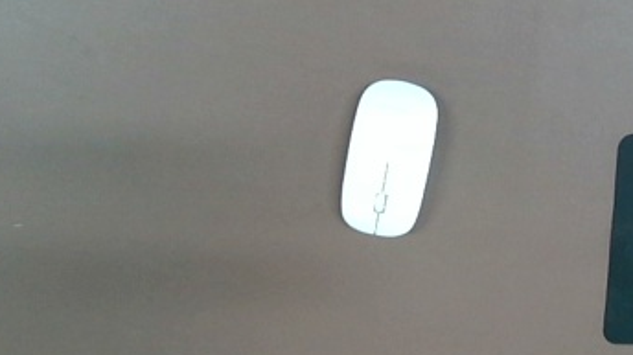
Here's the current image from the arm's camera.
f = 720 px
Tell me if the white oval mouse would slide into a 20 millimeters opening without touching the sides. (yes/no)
No
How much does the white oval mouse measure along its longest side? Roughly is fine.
115 millimeters
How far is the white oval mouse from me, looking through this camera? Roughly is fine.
513 millimeters
